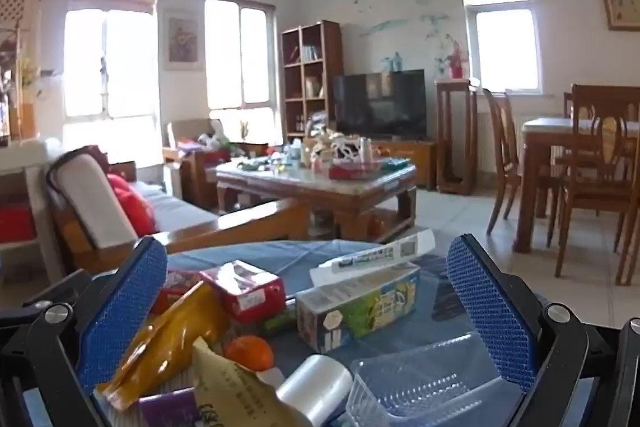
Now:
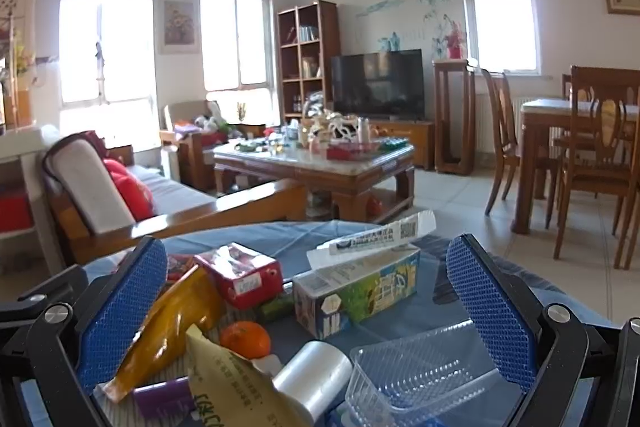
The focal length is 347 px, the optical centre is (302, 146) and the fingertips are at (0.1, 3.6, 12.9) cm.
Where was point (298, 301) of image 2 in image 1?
[300, 316]
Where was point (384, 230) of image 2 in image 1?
[384, 249]
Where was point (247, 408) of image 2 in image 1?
[250, 417]
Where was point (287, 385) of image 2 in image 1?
[289, 395]
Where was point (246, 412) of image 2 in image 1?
[250, 421]
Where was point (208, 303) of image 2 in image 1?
[212, 318]
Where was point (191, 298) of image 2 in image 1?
[196, 312]
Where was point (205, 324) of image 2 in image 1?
[210, 338]
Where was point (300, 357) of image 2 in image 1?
[302, 369]
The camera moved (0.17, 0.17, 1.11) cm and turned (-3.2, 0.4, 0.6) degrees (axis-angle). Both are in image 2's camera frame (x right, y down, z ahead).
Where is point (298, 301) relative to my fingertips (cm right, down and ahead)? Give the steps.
Match in image 1: (300, 316)
Lens distortion: too large to triangulate
Depth ≈ 27.1 cm
Right of the camera ≈ -0.3 cm
Down from the camera ≈ 13.0 cm
Offset = (right, down, depth) - fingertips = (-0.3, 13.0, 27.1) - (0.1, 3.6, 12.9) = (-0.4, 9.4, 14.2) cm
Between the fingers? no
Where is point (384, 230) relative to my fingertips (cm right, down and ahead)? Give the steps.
Match in image 1: (384, 249)
Lens distortion: small
With the camera's turn undone = (384, 249) rotated by (3.2, -0.4, -0.6) degrees = (381, 227)
Shift in x = 381 - 384 = -3 px, too small to triangulate
Depth ≈ 30.0 cm
Right of the camera ≈ 7.4 cm
Down from the camera ≈ 7.5 cm
Offset = (right, down, depth) - fingertips = (7.4, 7.5, 30.0) - (0.1, 3.6, 12.9) = (7.3, 3.9, 17.1) cm
Between the fingers? no
